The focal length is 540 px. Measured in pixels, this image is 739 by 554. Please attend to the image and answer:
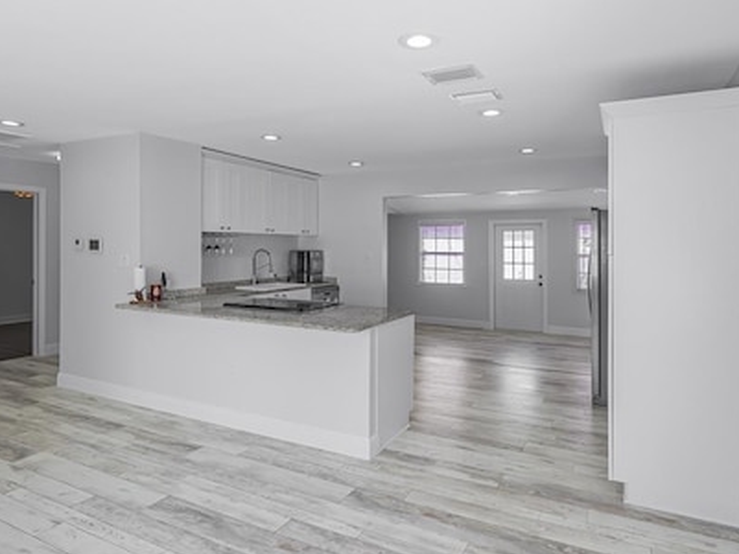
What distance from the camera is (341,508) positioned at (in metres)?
2.79

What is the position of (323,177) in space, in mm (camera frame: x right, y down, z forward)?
(-597, -1312, 7222)

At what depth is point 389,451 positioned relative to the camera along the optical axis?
11.8ft

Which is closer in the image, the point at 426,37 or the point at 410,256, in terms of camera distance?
the point at 426,37

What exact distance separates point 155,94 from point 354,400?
7.84ft

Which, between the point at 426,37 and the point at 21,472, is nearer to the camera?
the point at 426,37

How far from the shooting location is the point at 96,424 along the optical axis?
4.18 metres

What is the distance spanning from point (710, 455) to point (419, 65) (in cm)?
254

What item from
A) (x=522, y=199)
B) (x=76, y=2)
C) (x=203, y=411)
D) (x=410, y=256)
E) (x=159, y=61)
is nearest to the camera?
(x=76, y=2)

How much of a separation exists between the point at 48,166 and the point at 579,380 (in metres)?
6.76

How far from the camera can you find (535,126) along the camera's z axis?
4316 millimetres

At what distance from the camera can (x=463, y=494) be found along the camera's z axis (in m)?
2.93

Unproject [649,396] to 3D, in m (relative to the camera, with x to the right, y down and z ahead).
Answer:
(1.48, 0.63, 2.73)

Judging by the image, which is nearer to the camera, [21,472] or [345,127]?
[21,472]

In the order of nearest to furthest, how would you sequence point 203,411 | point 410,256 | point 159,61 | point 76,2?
point 76,2 < point 159,61 < point 203,411 < point 410,256

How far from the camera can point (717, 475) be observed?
2582mm

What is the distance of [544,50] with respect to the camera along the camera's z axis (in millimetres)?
2739

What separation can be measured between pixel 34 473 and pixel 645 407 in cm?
354

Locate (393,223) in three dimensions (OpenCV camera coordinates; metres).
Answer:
(0.48, -1.01, 10.34)

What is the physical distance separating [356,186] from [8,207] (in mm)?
6379

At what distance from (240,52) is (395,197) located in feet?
13.3

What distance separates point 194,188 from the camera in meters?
5.30

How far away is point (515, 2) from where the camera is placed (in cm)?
223
